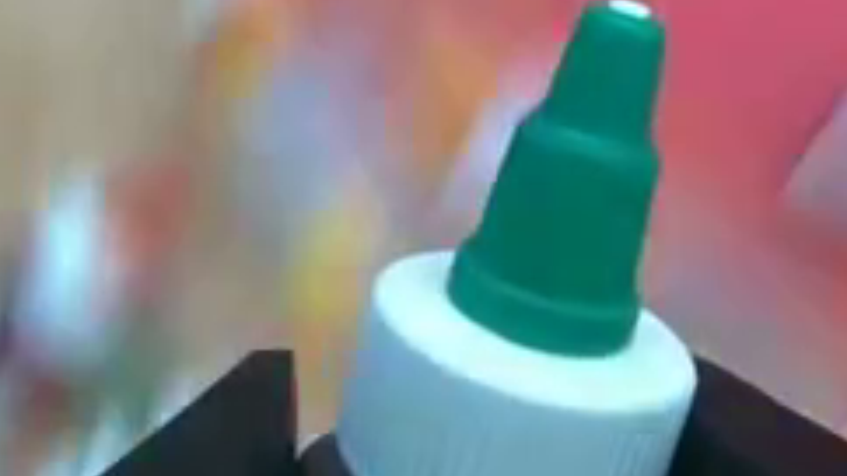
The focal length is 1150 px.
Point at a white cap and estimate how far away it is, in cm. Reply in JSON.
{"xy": [505, 439], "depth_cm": 8.3}
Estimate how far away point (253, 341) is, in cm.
27.5
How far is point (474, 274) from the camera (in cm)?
8.8
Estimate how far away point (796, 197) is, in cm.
23.9
